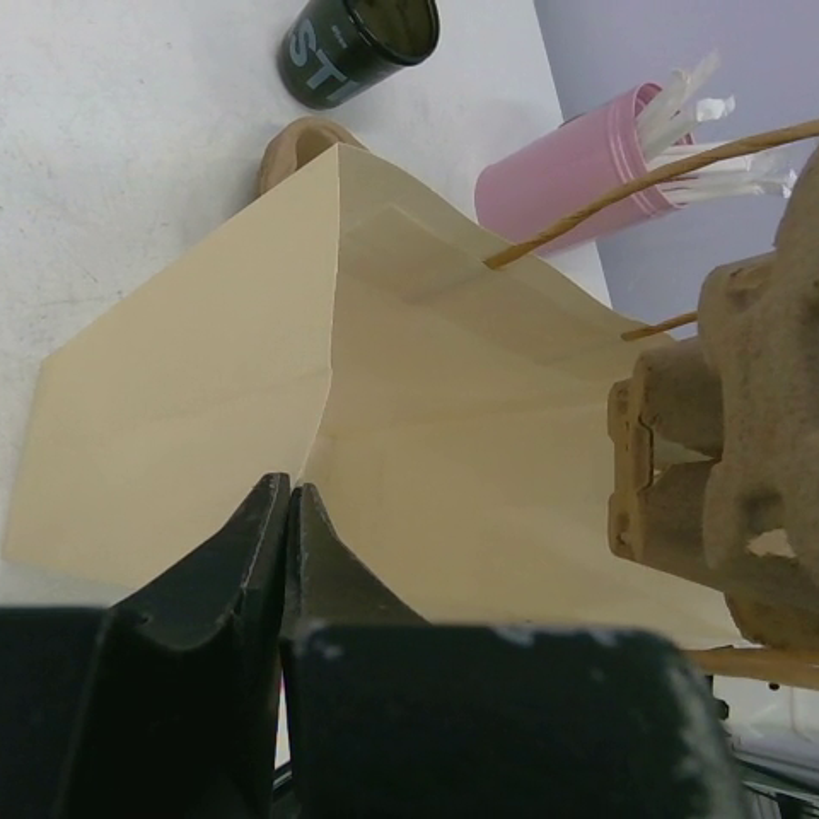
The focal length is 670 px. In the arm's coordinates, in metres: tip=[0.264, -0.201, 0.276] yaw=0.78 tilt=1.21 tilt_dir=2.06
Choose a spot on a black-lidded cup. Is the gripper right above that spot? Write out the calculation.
Black-lidded cup: pixel (343, 43)
Spot straight below the gripper: (149, 513)
Gap right in the image ≈ 0.158 m
Gap up in the image ≈ 0.329 m
Image right, in the arm's axes = (cos(yaw), sin(yaw)) = (cos(0.78), sin(0.78)) = (0.711, 0.703)
Image up, in the arm's axes = (-sin(yaw), cos(yaw)) = (-0.703, 0.711)
Move = gap right × image right + gap up × image up = 0.158 × (0.711, 0.703) + 0.329 × (-0.703, 0.711) = (-0.119, 0.345) m
Goal = tip + move = (0.264, -0.201) + (-0.119, 0.345) = (0.145, 0.144) m
Distance to move = √((-0.119)² + 0.345²) = 0.365 m
Lined up (within 0.02 m)? 0.365 ≥ 0.02, so no
